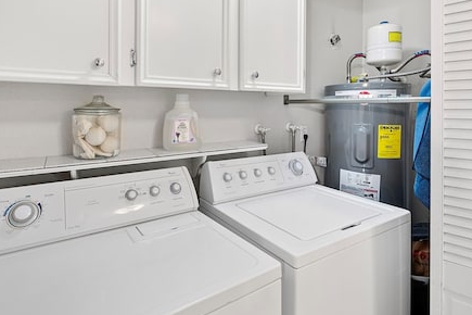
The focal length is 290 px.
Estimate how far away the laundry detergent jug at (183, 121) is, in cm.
143.8
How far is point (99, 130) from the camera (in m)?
1.21
